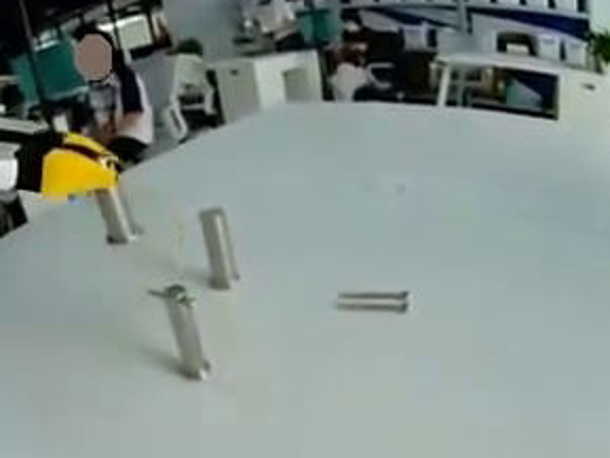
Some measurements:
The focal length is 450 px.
Input: Which of the surface at (275, 292) and the surface at (547, 361) is at the front, depth-wise? Reply in plain English.
Output: I'd say the surface at (547, 361).
Input: Which of the surface at (469, 22) and the surface at (15, 39) is at the front, depth-wise? Reply in plain English.
Output: I'd say the surface at (15, 39).
Input: From this vantage point, how far off is the surface at (404, 349)? Reply in plain English.
Output: It's about 279 mm away.
Input: Depth of the surface at (267, 372) from the viewer? Reply in plain English.
Output: 267 mm.
Input: What distance is the surface at (53, 421) from the camera at? Reply in plain English.
Output: Approximately 228 mm.
Input: Let me check the distance from the surface at (547, 361) to the surface at (404, 349). Reply in plain English.
Output: Around 101 mm, point to point.
